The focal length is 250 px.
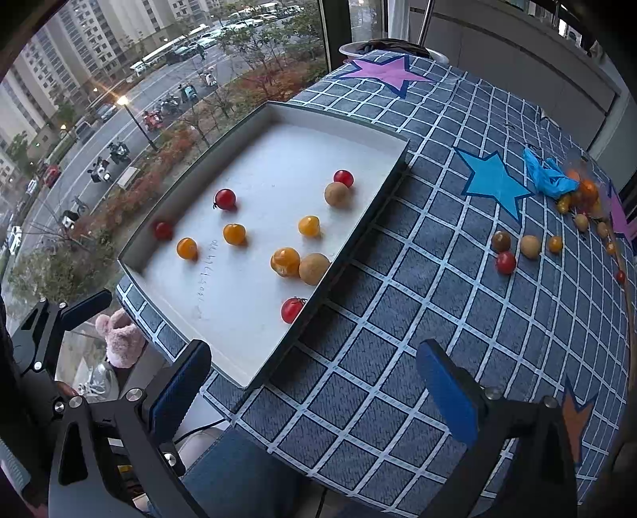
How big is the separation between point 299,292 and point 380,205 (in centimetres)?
11.9

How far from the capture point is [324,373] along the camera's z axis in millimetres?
183

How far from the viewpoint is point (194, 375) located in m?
0.086

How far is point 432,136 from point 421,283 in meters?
0.222

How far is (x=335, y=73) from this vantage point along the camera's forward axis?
373 mm

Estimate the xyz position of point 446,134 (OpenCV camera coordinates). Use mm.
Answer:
(192, -198, 273)

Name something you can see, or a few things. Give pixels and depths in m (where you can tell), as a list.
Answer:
- crumpled blue glove (548, 175)
- red tomato (506, 262): 0.180 m
- blue checked cloth (398, 326): 0.190 m
- tan fruit (530, 246)
- dark brown fruit (500, 241): 0.189 m

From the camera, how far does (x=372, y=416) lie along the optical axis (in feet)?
0.542

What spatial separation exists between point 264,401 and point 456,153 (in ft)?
1.173

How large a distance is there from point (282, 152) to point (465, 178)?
0.750 ft

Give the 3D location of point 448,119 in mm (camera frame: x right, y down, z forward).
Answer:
(212, -239, 286)

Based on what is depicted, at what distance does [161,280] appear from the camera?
229mm

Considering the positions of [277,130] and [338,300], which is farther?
[277,130]

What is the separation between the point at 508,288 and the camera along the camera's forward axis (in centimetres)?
18.5

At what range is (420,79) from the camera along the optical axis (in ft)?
1.143

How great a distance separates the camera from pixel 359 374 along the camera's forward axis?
179 mm

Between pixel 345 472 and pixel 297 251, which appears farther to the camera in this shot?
pixel 297 251

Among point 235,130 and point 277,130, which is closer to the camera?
point 235,130
